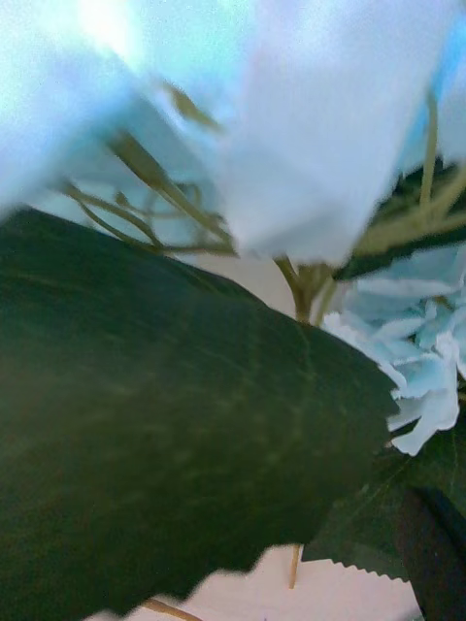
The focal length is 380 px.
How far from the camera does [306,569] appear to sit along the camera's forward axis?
8.43 inches

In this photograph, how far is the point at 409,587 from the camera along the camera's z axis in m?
0.243

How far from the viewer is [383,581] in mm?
234

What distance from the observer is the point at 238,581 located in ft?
0.667

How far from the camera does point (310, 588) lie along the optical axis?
0.219 meters

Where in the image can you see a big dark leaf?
[175,417]

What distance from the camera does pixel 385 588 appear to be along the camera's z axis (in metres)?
0.236
